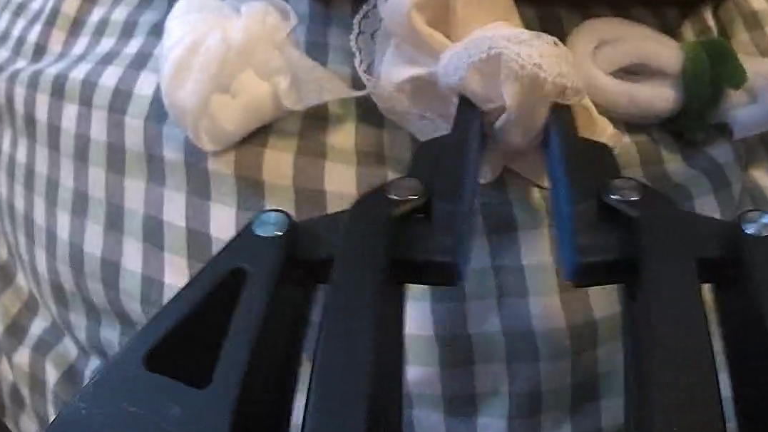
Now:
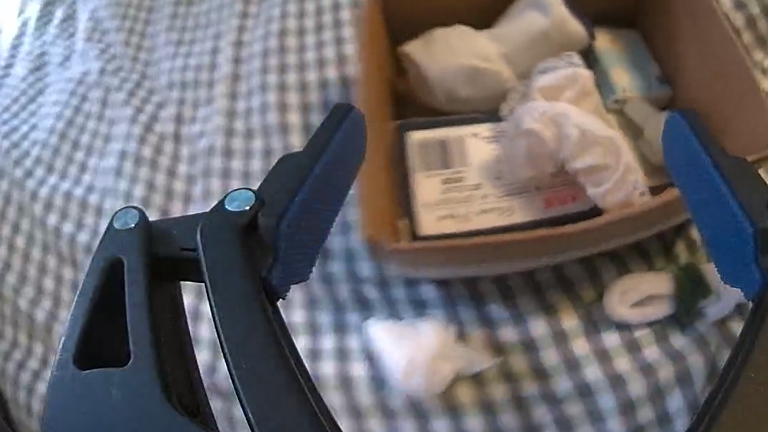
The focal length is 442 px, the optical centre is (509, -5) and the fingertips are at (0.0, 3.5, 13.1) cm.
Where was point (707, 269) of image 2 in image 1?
[739, 42]
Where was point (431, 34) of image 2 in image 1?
out of view
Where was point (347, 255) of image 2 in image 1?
out of view
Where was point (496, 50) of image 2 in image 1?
out of view
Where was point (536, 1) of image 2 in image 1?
out of view
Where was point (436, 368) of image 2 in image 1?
[233, 81]
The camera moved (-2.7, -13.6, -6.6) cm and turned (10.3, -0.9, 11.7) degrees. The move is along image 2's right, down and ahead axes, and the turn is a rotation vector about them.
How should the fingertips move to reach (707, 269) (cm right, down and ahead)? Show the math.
In image 1: (739, 42)
Lens distortion: too large to triangulate
Estimated depth ~ 21.4 cm
Right of the camera ~ 12.2 cm
Down from the camera ~ 17.0 cm
Offset = (right, down, depth) - fingertips = (12.2, 17.0, 21.4) - (0.0, 3.5, 13.1) = (12.2, 13.5, 8.3) cm
Between the fingers? no
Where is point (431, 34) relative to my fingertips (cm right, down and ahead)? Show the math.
In image 1: out of view, so can't triangulate
Estimated depth ~ 28.9 cm
Right of the camera = (x - centre x) * depth / focal length = (431 - 509) * 28.9 / 442 = -5.1 cm
Down from the camera = (y - centre y) * depth / focal length = (34 - (-5)) * 28.9 / 442 = 2.5 cm
Offset = (right, down, depth) - fingertips = (-5.1, 2.5, 28.9) - (0.0, 3.5, 13.1) = (-5.1, -1.0, 15.8) cm
Between the fingers? no
